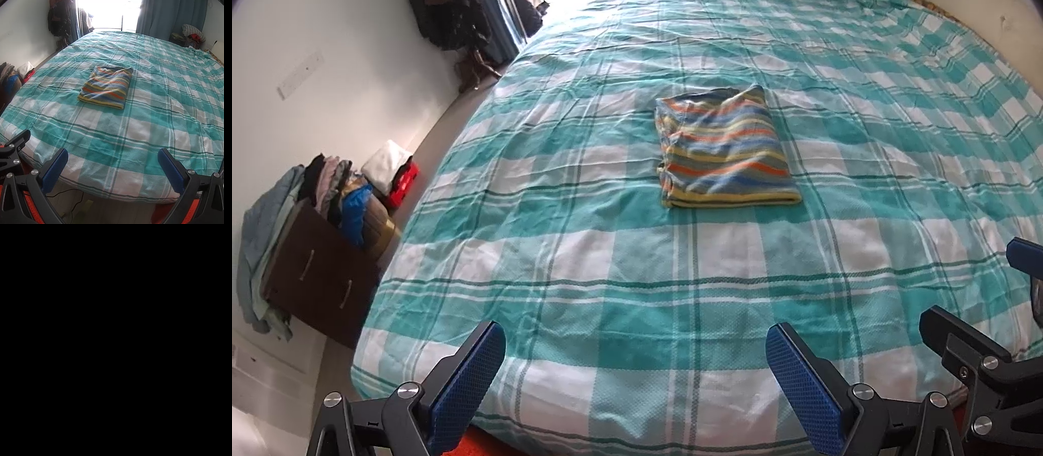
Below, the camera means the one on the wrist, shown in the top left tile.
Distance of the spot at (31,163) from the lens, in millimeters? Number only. 262
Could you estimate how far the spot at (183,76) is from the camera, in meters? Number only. 0.587
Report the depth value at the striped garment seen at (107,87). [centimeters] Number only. 43.0
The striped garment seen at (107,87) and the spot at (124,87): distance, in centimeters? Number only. 6.8
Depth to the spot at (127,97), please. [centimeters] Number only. 42.6
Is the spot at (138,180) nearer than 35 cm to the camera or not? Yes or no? yes
